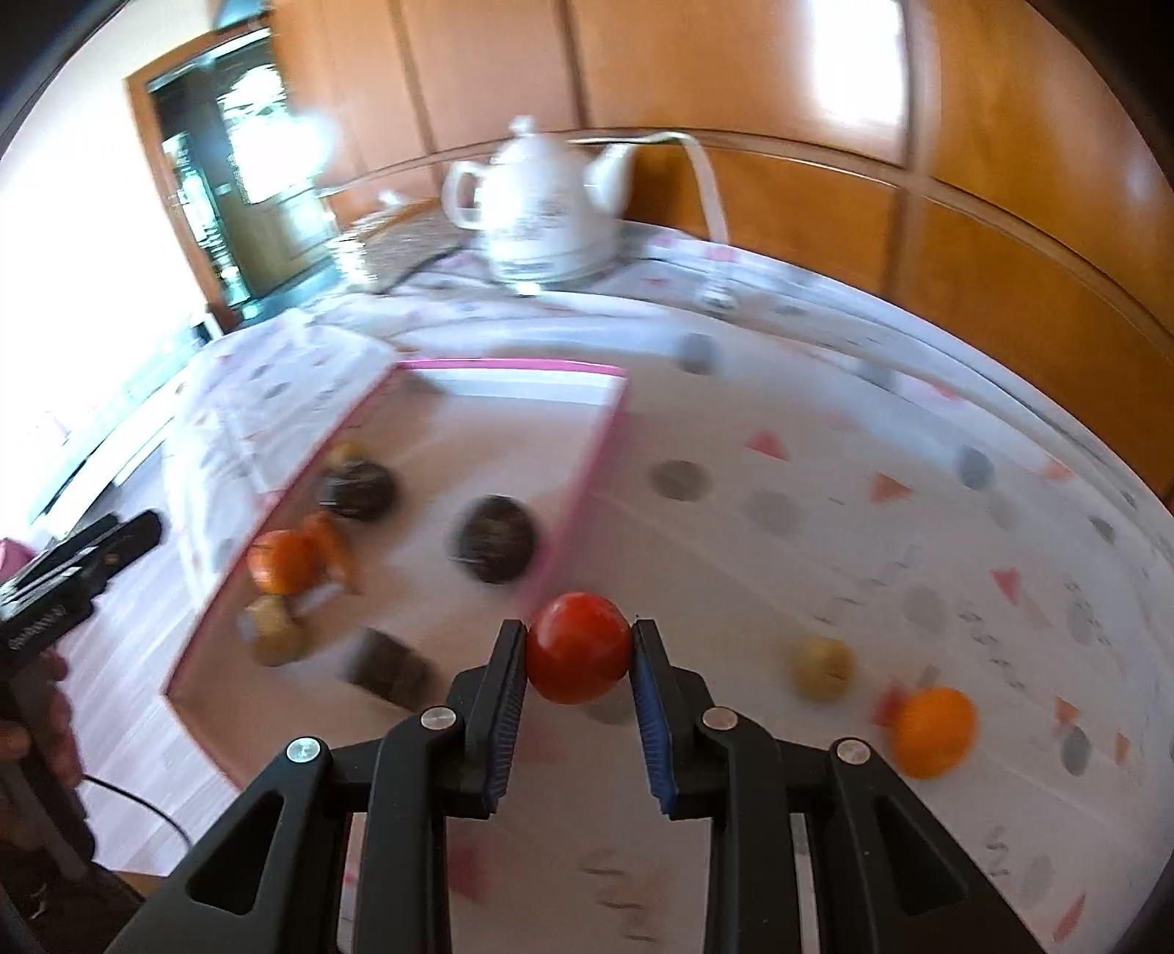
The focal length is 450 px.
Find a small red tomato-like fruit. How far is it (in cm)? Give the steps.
Location: (580, 641)
Endpoints: (526, 648), (632, 648)
Apparent span = 632 - 526 = 106 px
Physical span ~ 2.7 cm
Distance = focal length * physical span / apparent span = 450 * 2.7 / 106 = 11.5 cm
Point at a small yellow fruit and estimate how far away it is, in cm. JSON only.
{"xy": [821, 664], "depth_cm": 15.4}
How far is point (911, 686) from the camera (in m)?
0.158
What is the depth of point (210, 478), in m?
0.333
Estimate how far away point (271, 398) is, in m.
0.406
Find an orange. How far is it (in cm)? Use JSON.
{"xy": [935, 730], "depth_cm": 11.8}
